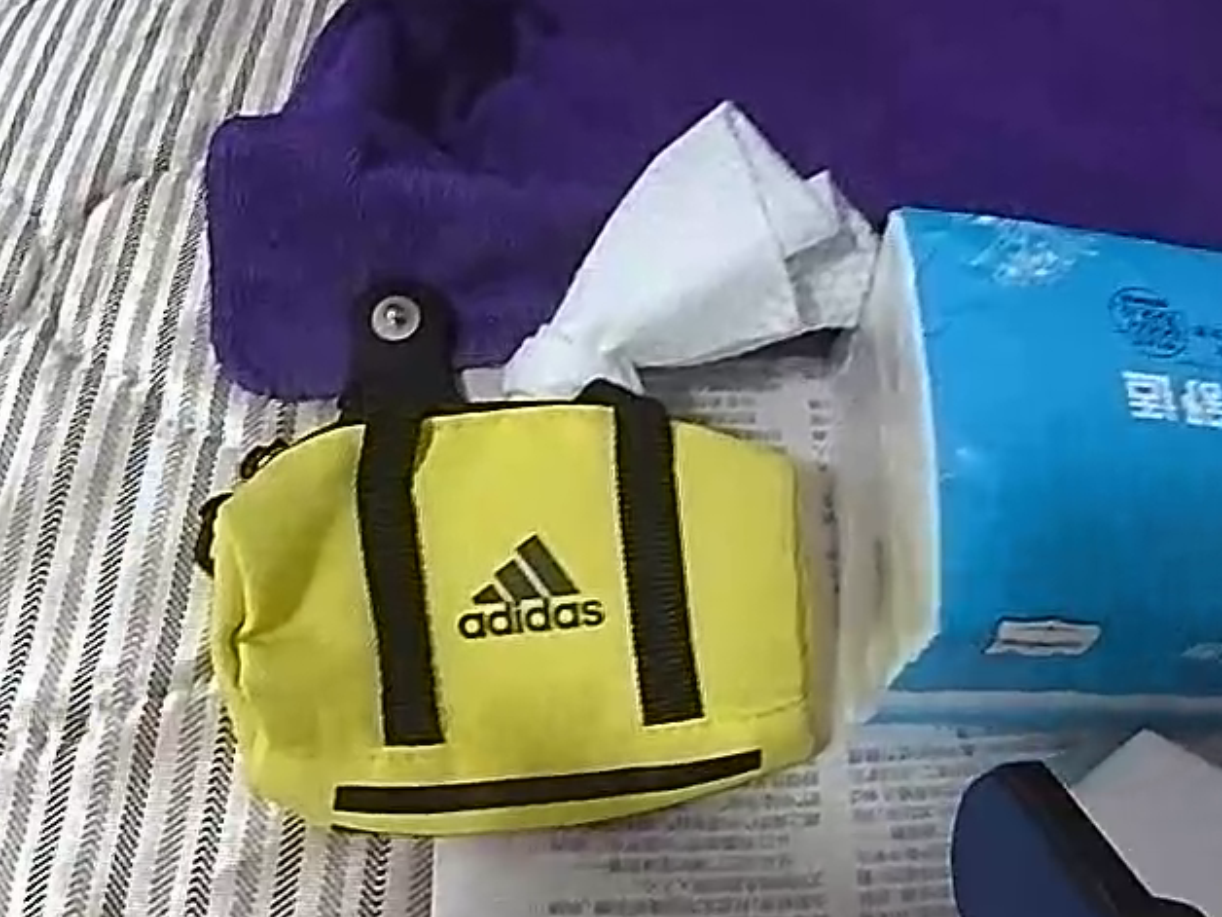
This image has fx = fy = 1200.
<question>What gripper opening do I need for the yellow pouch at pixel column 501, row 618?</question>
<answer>about 10.4 cm</answer>
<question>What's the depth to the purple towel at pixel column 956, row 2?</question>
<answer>about 32.4 cm</answer>
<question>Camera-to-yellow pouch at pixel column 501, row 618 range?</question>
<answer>about 21.4 cm</answer>
